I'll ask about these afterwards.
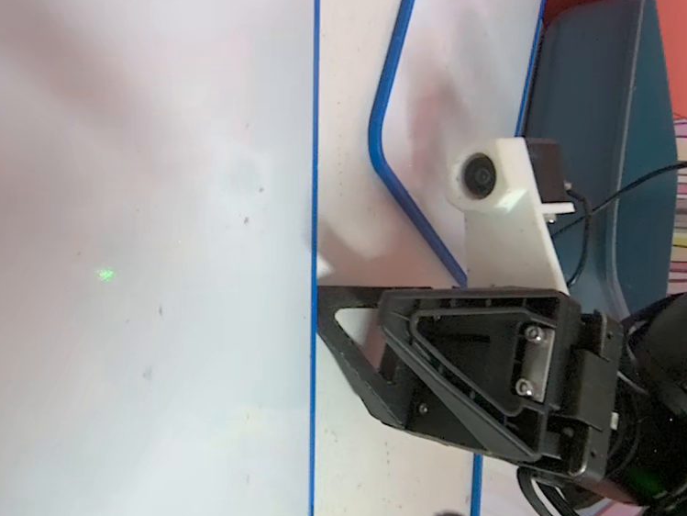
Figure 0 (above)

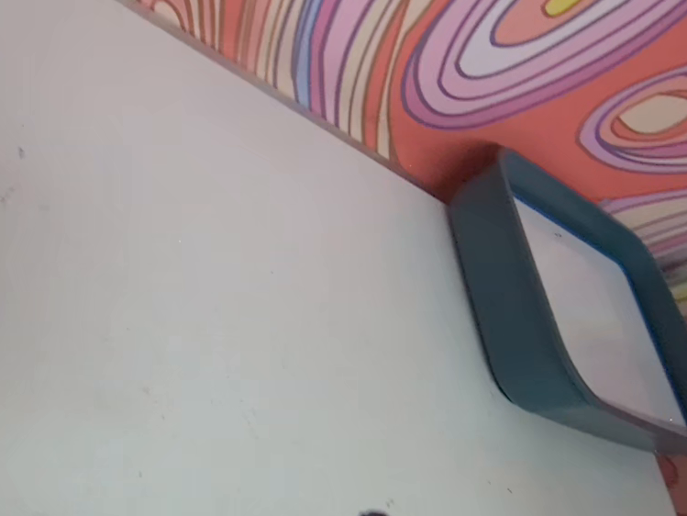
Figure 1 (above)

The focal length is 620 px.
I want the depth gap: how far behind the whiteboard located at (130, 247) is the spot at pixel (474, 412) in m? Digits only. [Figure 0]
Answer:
0.105
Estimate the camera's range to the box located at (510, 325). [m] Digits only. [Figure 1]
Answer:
0.610
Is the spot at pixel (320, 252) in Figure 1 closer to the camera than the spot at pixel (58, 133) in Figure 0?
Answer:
nope
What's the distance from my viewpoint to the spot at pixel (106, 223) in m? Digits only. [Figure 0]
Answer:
0.181
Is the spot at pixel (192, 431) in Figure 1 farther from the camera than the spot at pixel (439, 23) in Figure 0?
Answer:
nope
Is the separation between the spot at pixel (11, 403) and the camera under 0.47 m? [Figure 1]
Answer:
yep
